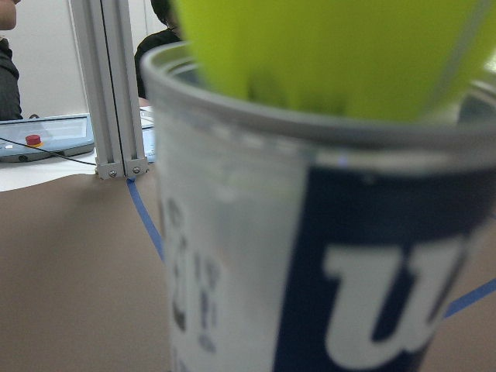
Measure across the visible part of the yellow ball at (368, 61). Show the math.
Actual size ≈ 13.9 cm
Opposite edges: (194, 61), (487, 61)
Apparent size = 487 - 194 = 293 px
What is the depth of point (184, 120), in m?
0.149
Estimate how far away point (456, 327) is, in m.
0.301
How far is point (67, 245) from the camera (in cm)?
38.1
